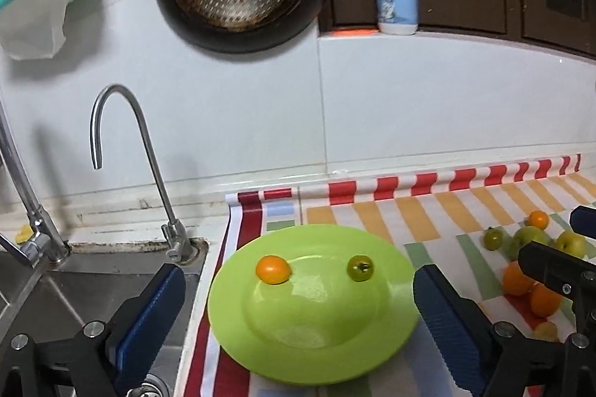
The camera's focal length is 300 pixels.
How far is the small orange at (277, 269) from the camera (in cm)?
32.5
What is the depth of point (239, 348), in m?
0.241
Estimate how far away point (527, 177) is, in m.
0.461
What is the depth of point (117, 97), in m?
0.385
